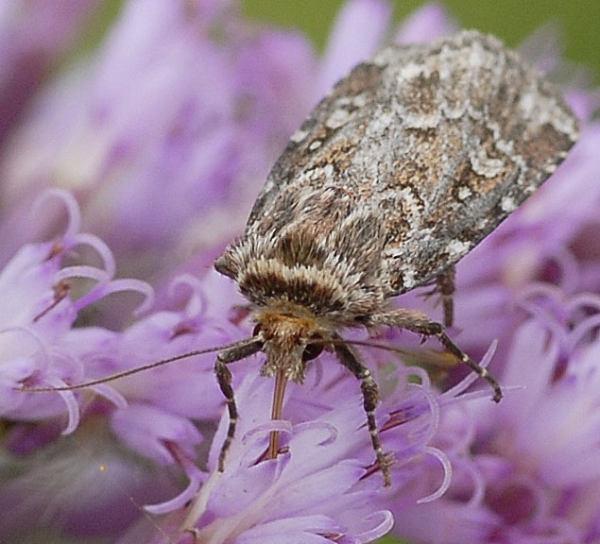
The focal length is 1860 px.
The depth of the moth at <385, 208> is 57mm.
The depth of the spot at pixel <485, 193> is 60mm.
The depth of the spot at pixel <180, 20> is 73mm.
